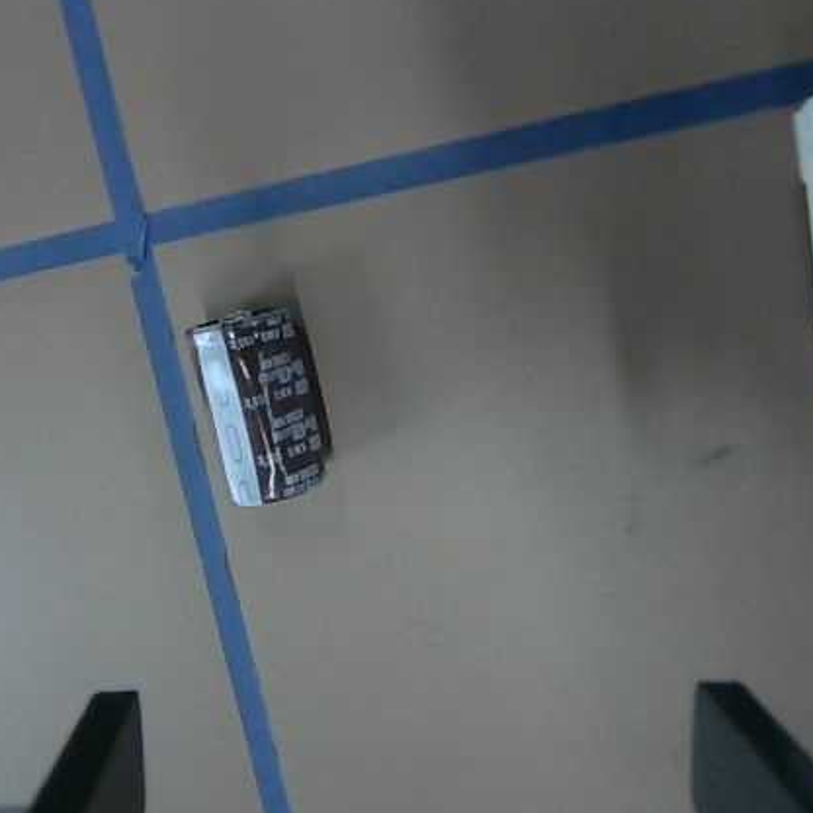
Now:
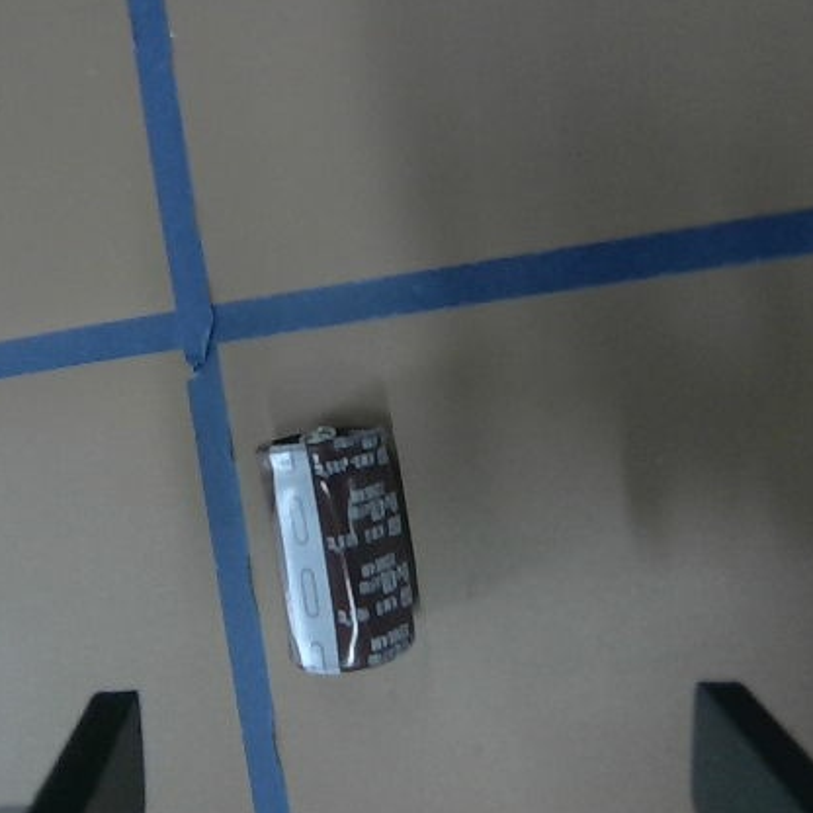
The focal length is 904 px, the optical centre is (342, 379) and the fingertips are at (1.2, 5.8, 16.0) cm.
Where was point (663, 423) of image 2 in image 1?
[517, 290]
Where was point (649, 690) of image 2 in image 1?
[518, 507]
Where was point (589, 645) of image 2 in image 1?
[469, 473]
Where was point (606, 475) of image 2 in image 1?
[475, 336]
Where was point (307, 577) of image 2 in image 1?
[231, 432]
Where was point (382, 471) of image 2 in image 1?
[287, 343]
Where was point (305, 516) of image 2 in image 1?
[225, 383]
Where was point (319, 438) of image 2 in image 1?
[234, 319]
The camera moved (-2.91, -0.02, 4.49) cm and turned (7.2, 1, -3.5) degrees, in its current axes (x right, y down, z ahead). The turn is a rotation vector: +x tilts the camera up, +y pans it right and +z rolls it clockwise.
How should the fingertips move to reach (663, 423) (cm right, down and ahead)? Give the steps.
In image 1: (517, 290)
Lens distortion: small
Corrected for the turn = (517, 290) rotated by (-7.2, -1, 3.5) degrees = (502, 414)
Parallax in x = 502 − 663 = -161 px
Pixels from centre = 502 − 342 = 160 px
Depth = (focal length × move right − pixels from centre × move ahead) / parallax = (904 × (-2.91) − 160 × 4.49) / (-161) = (-2630.64 − 718.4) / (-161) = -3349.04 / (-161) = 20.8 cm
Right of the camera = (x − centre x) × depth / focal length = (663 − 342) × 20.8 / 904 = 7.4 cm
Down from the camera = (y − centre y) × depth / focal length = (423 − 379) × 20.8 / 904 = 1.0 cm
From the fingertips = (right, down, depth) − fingertips = (7.4, 1.0, 20.8) − (1.2, 5.8, 16.0) = (6.2, -4.8, 4.8) cm
Between the fingers? no
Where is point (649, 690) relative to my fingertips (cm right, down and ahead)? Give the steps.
In image 1: (518, 507)
Lens distortion: small
Corrected for the turn = (518, 507) rotated by (-7.2, -1, 3.5) degrees = (494, 635)
Parallax in x = 494 − 649 = -155 px
Pixels from centre = 494 − 342 = 152 px
Depth = (focal length × move right − pixels from centre × move ahead) / parallax = (904 × (-2.91) − 152 × 4.49) / (-155) = (-2630.64 − 682.48) / (-155) = -3313.12 / (-155) = 21.4 cm
Right of the camera = (x − centre x) × depth / focal length = (649 − 342) × 21.4 / 904 = 7.3 cm
Down from the camera = (y − centre y) × depth / focal length = (690 − 379) × 21.4 / 904 = 7.4 cm
From the fingertips = (right, down, depth) − fingertips = (7.3, 7.4, 21.4) − (1.2, 5.8, 16.0) = (6.1, 1.6, 5.4) cm
Between the fingers? no
